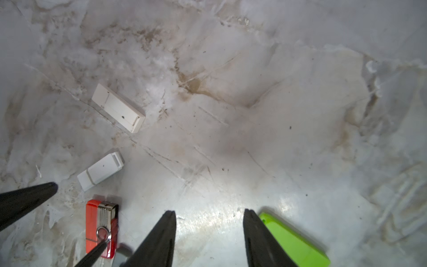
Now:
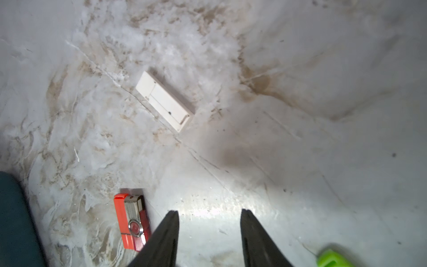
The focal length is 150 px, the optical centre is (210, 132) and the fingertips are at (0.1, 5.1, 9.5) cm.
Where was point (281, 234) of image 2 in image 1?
[226, 208]
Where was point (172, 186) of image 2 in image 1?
[132, 184]
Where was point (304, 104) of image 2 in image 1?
[227, 98]
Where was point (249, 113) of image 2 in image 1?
[188, 110]
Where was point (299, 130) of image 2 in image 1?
[226, 118]
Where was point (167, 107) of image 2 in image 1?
[121, 112]
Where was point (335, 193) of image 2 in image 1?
[258, 164]
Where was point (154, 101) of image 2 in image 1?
[109, 109]
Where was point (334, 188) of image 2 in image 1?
[257, 160]
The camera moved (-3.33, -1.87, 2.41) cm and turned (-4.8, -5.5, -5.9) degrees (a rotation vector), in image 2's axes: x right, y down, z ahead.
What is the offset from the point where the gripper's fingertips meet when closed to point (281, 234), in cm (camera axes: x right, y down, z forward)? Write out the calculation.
Match in image 1: (226, 208)
Lens distortion: small
With the camera's turn undone = (226, 208) rotated by (4.8, 5.5, 5.9) degrees = (233, 196)
Disparity in x = 233 − 281 = -48 px
Pixels from centre = 233 − 210 = 23 px
Depth = (focal length × move right − pixels from centre × move ahead) / disparity = (150 × (-3.33) − 23 × 2.41) / (-48) = (-499.5 − 55.43) / (-48) = -554.93 / (-48) = 11.6 cm
Right of the camera ≈ 5.5 cm
Down from the camera ≈ 7.3 cm
From the fingertips = (right, down, depth) − fingertips = (5.5, 7.3, 11.6) − (0.1, 5.1, 9.5) = (5.4, 2.2, 2.1) cm
Between the fingers? no
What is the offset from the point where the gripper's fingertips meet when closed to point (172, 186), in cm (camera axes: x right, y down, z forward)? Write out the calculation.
Match in image 1: (132, 184)
Lens distortion: small
With the camera's turn undone = (132, 184) rotated by (4.8, 5.5, 5.9) degrees = (147, 161)
Disparity in x = 147 − 172 = -25 px
Pixels from centre = 147 − 210 = -63 px
Depth = (focal length × move right − pixels from centre × move ahead) / disparity = (150 × (-3.33) − (-63) × 2.41) / (-25) = (-499.5 − (-151.83)) / (-25) = -347.67 / (-25) = 13.9 cm
Right of the camera ≈ -3.5 cm
Down from the camera ≈ 4.7 cm
From the fingertips = (right, down, depth) − fingertips = (-3.5, 4.7, 13.9) − (0.1, 5.1, 9.5) = (-3.6, -0.4, 4.4) cm
Between the fingers? no
